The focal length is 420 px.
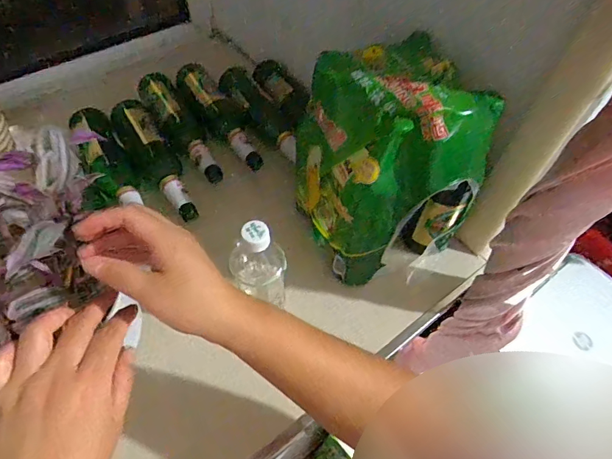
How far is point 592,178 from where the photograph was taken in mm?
366

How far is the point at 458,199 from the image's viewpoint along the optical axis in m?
0.561

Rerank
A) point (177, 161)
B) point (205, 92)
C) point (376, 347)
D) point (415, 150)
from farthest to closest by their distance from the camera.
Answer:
point (205, 92), point (177, 161), point (376, 347), point (415, 150)

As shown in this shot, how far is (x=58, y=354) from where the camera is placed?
296 millimetres

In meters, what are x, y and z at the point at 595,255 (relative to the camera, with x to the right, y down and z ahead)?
(0.657, 0.060, 0.956)

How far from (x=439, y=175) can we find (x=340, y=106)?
14.2 cm

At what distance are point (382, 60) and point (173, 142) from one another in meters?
0.393

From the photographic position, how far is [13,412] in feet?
0.890

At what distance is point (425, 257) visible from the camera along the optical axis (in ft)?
2.161

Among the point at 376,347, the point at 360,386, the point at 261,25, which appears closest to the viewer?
the point at 360,386

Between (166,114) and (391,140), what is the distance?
464 mm

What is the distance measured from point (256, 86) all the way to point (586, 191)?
0.615 metres

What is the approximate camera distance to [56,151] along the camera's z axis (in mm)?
314

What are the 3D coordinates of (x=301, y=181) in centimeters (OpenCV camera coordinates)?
(-0.6, -7.4, 65.7)

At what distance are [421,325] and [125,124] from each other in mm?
603

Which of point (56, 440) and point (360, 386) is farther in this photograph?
point (360, 386)

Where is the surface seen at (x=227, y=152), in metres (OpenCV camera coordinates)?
(-0.139, -0.137, 0.749)

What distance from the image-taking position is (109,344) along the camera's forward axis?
0.315 m

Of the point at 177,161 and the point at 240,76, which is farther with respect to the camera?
the point at 240,76

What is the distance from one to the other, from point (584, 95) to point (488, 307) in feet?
0.936

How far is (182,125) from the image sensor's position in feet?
2.468

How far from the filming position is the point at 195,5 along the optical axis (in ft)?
3.034
